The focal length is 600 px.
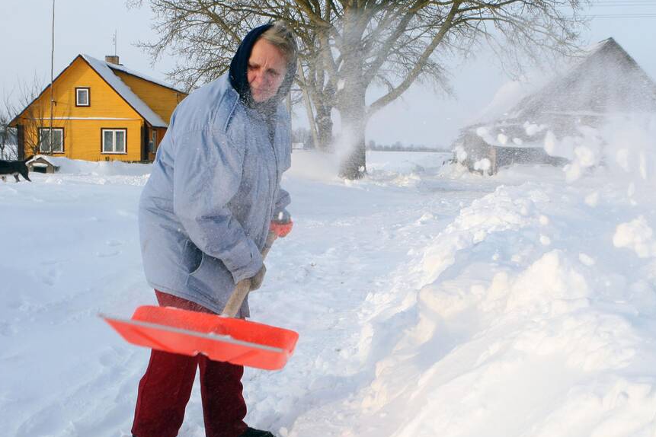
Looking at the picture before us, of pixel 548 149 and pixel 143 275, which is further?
pixel 548 149

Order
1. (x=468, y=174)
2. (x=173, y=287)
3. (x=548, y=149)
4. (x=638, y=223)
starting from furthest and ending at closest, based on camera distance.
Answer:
1. (x=468, y=174)
2. (x=548, y=149)
3. (x=638, y=223)
4. (x=173, y=287)

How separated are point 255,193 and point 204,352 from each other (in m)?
0.65

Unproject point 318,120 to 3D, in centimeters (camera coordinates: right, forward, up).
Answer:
(-33, 1989, 324)

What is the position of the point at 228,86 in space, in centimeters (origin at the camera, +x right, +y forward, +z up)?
(-36, 219, 48)

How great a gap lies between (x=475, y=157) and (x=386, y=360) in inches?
1078

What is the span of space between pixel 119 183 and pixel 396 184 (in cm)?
831

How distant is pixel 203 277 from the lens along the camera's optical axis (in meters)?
2.29

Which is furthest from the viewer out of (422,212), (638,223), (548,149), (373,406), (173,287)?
(422,212)

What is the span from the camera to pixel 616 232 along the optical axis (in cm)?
462

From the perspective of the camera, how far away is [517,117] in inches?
804

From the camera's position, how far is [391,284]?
518cm

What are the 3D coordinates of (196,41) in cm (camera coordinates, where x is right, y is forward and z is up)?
(-389, 1779, 525)

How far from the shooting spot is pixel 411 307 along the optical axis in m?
3.80

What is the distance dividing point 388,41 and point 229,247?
1779 centimetres

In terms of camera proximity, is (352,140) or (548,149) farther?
(352,140)

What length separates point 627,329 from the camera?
6.40 feet

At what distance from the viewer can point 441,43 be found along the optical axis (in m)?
19.0

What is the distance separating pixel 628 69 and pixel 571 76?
8.41m

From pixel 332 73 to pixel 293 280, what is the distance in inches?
555

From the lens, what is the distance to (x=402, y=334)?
3.43 meters

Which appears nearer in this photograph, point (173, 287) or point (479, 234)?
point (173, 287)

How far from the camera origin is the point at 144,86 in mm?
30724
